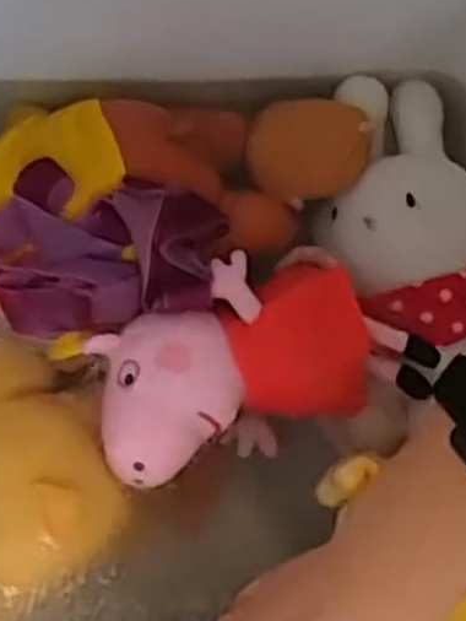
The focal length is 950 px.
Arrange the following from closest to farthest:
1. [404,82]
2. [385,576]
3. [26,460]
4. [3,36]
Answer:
[385,576]
[26,460]
[3,36]
[404,82]

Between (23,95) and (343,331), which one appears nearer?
(343,331)

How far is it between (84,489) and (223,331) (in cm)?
10.9

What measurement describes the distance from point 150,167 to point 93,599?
229mm

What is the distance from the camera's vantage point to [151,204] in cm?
51.5

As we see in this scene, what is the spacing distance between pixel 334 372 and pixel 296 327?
3.2 cm

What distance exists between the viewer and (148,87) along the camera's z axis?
615mm

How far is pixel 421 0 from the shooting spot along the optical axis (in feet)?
1.84

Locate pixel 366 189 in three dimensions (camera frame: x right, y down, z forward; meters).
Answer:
(0.081, -0.073, 0.573)

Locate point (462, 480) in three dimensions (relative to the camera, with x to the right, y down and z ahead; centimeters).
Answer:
(8.1, 5.9, 34.7)

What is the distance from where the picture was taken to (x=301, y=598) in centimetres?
37.5

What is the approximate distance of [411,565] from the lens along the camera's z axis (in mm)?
354

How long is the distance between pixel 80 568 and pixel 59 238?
6.63 inches

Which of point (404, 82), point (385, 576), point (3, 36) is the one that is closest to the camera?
point (385, 576)

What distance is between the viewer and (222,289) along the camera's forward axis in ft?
1.73

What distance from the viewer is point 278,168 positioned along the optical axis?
0.58 metres

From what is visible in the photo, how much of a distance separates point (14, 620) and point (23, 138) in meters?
0.25

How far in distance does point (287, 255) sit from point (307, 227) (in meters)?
0.02

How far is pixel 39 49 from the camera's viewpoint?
0.57 m

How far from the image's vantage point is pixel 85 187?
0.52 metres

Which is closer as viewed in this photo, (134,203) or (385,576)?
(385,576)

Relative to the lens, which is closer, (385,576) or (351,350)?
(385,576)

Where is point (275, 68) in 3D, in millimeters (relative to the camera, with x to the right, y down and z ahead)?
(28, -159, 609)
